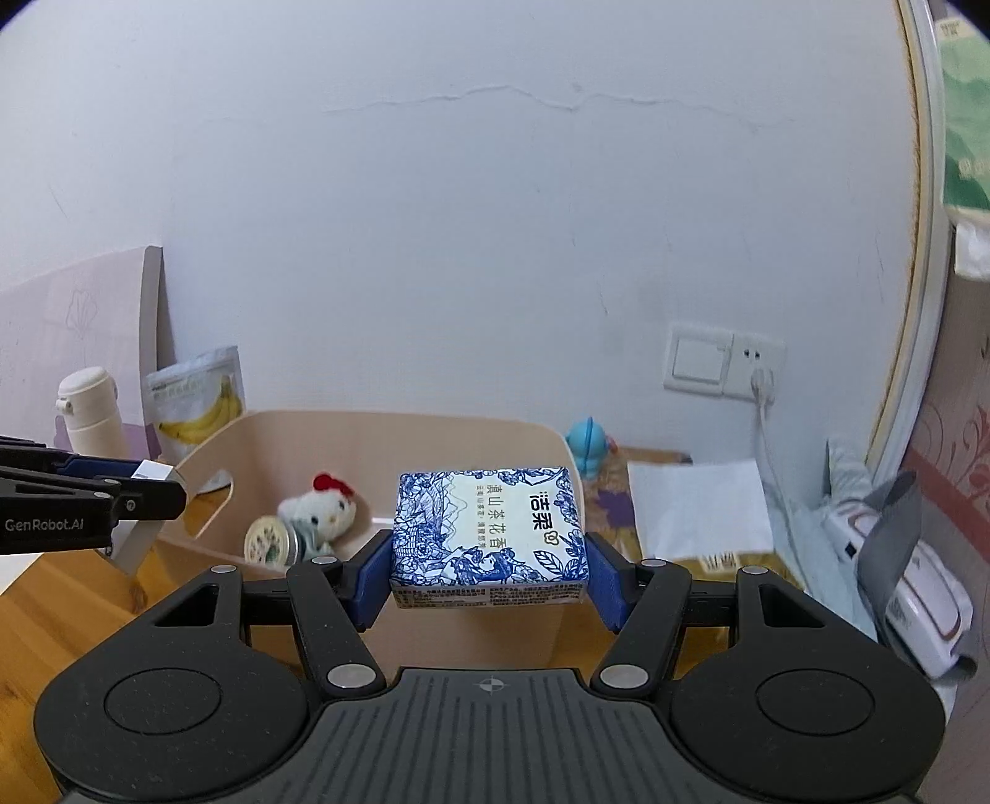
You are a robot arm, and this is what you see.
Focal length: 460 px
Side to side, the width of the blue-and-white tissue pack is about 2.1 in.
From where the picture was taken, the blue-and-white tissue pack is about 5.1 in away.
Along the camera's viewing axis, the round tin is 12.8 in out.
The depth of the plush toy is 14.9 in.
